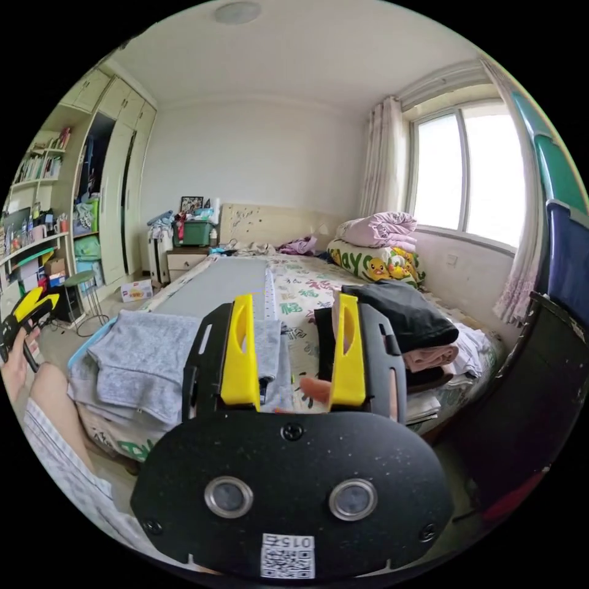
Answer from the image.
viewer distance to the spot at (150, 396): 25 centimeters
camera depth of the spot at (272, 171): 191 centimeters
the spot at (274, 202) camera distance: 208 centimeters
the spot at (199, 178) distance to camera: 178 centimeters
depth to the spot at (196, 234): 181 centimeters
